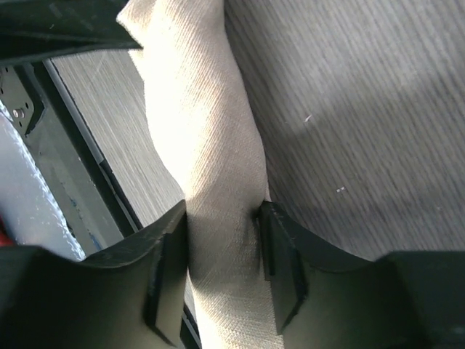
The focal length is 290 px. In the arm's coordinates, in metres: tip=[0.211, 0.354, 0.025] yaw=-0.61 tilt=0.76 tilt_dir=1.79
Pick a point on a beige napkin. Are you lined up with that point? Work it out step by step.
Beige napkin: at (205, 136)
Going straight down, the gripper lands at: (243, 198)
Offset right in the image ≈ 0.005 m (measured parallel to the ground, though from here the point appears left of the landing spot)
Offset up in the image ≈ 0.045 m
Image right, in the arm's axes = (cos(yaw), sin(yaw)) = (cos(-0.61), sin(-0.61)) = (0.820, -0.573)
Image up, in the arm's axes = (-sin(yaw), cos(yaw)) = (0.573, 0.820)
Move = offset right × image right + offset up × image up = 0.005 × (0.820, -0.573) + 0.045 × (0.573, 0.820) = (0.030, 0.034) m
Goal = tip + move = (0.211, 0.354) + (0.030, 0.034) = (0.241, 0.388) m
Distance to move = √(0.030² + 0.034²) = 0.045 m
Lined up (within 0.02 m)? 0.045 ≥ 0.02, so no
